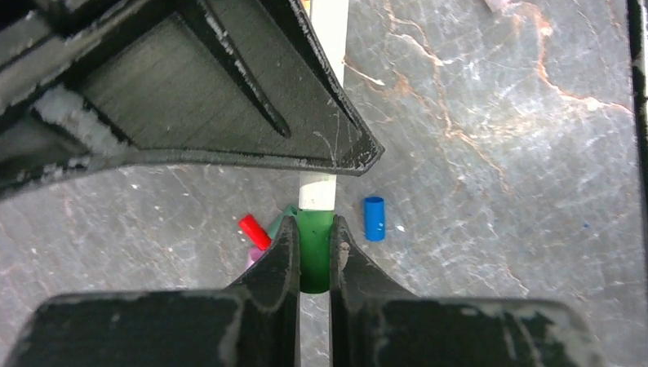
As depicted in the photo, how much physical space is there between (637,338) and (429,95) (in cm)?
24.6

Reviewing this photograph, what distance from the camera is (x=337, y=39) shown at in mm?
111

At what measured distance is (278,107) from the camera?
0.332 feet

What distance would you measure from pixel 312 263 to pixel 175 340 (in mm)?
72

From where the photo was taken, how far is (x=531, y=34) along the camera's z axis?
219 mm

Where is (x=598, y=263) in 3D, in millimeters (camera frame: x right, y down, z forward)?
(200, 58, 256)

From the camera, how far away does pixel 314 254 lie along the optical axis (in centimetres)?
11.8

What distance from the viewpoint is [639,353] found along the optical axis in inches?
10.73

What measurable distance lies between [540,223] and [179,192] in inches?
11.11

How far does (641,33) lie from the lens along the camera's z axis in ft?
0.687

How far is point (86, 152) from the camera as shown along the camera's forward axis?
0.070 meters

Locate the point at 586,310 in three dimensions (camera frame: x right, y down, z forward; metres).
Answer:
(0.200, 0.097, 0.268)

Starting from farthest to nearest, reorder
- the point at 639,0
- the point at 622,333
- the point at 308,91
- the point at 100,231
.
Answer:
1. the point at 100,231
2. the point at 622,333
3. the point at 639,0
4. the point at 308,91

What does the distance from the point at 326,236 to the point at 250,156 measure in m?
0.041

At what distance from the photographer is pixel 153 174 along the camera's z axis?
0.974 feet

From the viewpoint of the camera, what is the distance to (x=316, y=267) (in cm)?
11.7

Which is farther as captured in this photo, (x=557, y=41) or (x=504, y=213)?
(x=504, y=213)

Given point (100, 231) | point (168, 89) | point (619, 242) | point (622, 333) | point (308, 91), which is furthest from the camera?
point (100, 231)

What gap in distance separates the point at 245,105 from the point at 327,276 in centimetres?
6.2

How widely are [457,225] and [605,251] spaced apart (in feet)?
0.344

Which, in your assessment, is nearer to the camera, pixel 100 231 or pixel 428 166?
pixel 428 166

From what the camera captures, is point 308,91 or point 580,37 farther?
point 580,37

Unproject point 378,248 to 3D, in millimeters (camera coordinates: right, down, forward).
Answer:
(43, 51, 281)
